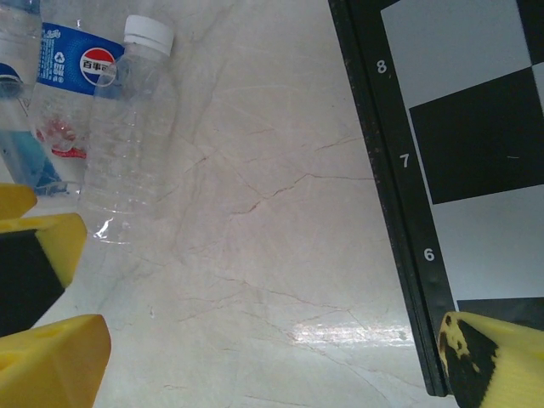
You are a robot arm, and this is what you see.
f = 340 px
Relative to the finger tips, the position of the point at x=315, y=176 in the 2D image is higher.
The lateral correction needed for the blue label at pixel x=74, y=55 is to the left.
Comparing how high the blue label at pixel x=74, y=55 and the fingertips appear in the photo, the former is higher.
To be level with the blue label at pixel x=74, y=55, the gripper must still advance 18 centimeters.
